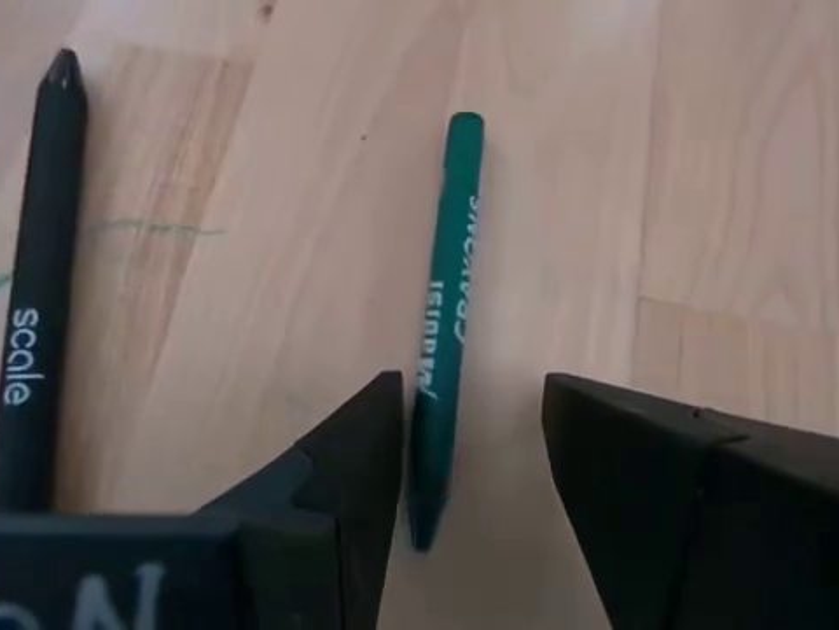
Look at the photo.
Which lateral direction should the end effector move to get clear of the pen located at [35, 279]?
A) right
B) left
A) right
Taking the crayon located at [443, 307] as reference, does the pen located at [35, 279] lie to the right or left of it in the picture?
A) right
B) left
B) left
